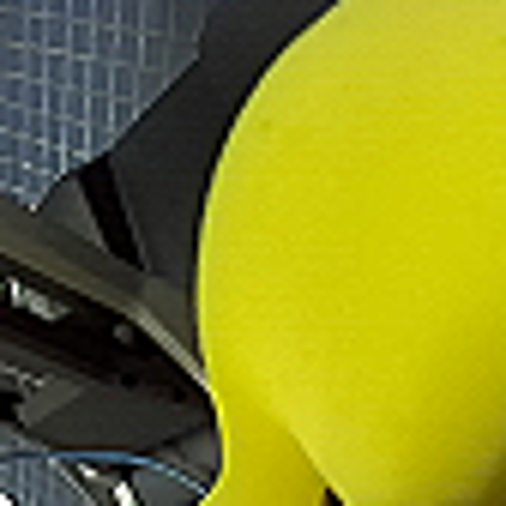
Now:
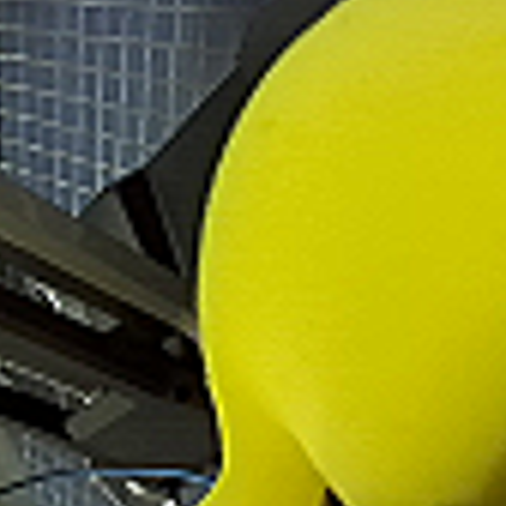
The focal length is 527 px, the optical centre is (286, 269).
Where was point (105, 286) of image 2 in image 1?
[53, 274]
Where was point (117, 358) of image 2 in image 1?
[66, 346]
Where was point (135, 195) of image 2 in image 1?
[97, 183]
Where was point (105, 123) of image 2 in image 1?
[69, 106]
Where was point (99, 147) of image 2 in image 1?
[63, 131]
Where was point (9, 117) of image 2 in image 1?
out of view
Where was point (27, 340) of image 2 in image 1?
out of view
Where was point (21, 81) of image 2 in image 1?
out of view
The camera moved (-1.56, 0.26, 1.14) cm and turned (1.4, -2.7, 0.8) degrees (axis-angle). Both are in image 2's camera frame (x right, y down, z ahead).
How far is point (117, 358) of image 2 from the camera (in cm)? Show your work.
Match in image 1: (66, 346)
Lens distortion: small
Without the rotation = (66, 346) rotated by (-1.4, 2.7, -0.8) degrees = (95, 361)
Disparity in x = 95 - 117 = -22 px
Pixels from centre = 95 - 286 = -191 px
Depth = (focal length * move right - pixels from centre * move ahead) / disparity = (527 * (-1.56) - (-191) * 1.14) / (-22) = (-822.12 - (-217.74)) / (-22) = -604.38 / (-22) = 27.5 cm
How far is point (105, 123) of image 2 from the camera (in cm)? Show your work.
Match in image 1: (69, 106)
Lens distortion: small
Without the rotation = (69, 106) rotated by (-1.4, 2.7, -0.8) degrees = (97, 126)
Disparity in x = 97 - 105 = -8 px, too small to triangulate
Depth by eye: about 89.8 cm
